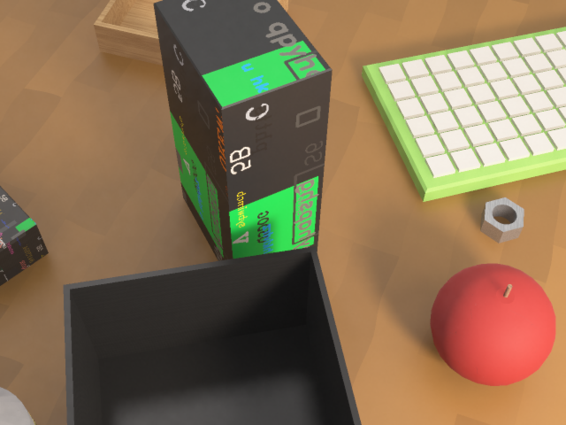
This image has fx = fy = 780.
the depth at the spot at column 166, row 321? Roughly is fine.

45 centimeters

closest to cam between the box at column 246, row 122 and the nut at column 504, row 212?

The box

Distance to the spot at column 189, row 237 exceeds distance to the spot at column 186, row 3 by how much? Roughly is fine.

12 centimeters

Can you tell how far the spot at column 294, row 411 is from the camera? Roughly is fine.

45 centimeters

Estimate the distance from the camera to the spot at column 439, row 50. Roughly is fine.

64 centimeters

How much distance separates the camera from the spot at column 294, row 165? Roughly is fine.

42 centimeters

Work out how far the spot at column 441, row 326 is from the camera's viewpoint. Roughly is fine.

44 centimeters

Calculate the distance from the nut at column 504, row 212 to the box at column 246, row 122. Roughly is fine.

23 centimeters

